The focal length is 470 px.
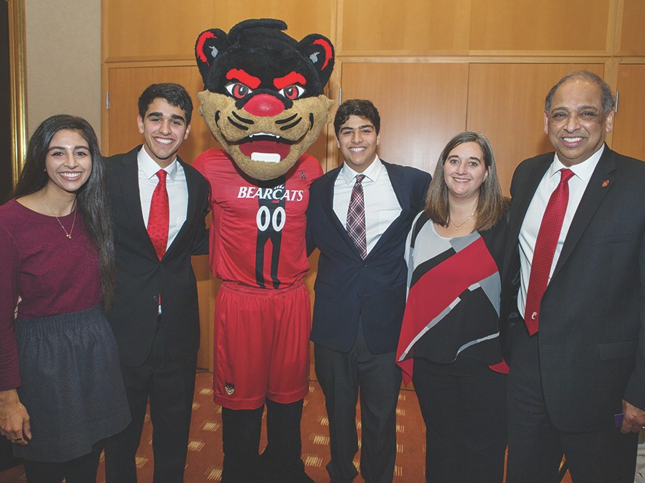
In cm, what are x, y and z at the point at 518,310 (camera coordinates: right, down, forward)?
(74, 26, 177)

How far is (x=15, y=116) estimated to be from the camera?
3.03 m

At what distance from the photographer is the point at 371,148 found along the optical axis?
7.14ft

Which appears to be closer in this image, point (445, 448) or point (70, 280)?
point (70, 280)

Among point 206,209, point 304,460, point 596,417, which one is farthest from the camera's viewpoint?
point 304,460

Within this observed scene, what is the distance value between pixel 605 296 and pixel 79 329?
5.74 feet

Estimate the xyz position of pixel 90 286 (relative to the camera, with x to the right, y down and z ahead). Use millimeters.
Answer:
(-811, 158, 1652)

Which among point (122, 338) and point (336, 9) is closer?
point (122, 338)

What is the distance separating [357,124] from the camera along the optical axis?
2.16 metres

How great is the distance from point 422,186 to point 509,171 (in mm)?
1612

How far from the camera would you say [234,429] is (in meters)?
2.18

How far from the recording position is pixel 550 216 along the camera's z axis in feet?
5.35

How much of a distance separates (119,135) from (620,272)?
3.75m

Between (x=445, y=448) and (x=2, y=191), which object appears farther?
(x=2, y=191)

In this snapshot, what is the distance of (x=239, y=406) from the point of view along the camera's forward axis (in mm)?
2130

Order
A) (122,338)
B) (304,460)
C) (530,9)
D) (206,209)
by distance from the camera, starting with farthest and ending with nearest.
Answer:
1. (530,9)
2. (304,460)
3. (206,209)
4. (122,338)

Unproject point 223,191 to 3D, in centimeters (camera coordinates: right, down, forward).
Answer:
(-46, -23, 218)

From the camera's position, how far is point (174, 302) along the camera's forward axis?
198cm

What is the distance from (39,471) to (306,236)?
137 cm

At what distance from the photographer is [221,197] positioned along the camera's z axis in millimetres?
2180

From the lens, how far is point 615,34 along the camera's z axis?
3.30 meters

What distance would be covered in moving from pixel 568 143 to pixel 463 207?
469 mm

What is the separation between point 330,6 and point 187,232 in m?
2.36
